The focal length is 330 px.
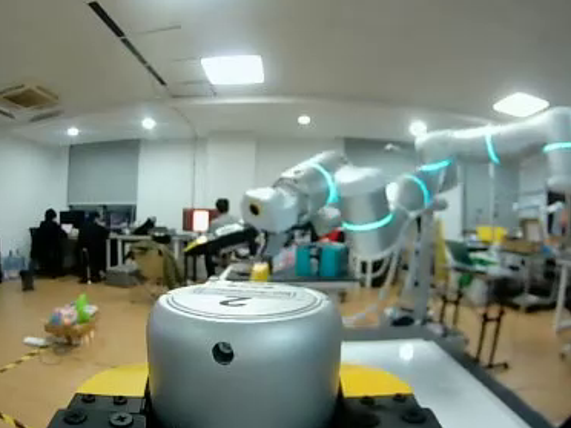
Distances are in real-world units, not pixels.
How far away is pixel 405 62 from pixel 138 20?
8.252ft

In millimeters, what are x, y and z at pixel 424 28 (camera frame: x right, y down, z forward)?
(1204, -1554, 2236)

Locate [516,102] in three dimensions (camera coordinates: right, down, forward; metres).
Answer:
(3.034, -1.459, 3.257)

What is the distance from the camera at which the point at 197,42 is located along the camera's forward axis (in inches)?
101.80

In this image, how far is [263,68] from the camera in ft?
10.54

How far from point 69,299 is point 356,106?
4.45 meters

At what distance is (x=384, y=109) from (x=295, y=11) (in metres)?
2.32

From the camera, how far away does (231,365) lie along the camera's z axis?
6.4cm

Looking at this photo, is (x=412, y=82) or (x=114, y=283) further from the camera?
(x=114, y=283)

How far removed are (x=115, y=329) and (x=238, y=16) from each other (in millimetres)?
2944

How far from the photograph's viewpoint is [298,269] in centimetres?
172.3

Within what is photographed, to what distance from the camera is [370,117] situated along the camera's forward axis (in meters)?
4.44

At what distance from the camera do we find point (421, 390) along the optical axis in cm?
47.0

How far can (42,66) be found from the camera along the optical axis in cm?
238.2

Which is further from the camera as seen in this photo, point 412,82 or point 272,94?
point 272,94

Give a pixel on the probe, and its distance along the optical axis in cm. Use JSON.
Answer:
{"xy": [246, 416], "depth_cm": 6.3}

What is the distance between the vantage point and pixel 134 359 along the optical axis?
202.2 cm

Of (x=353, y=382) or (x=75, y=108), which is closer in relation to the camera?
(x=353, y=382)
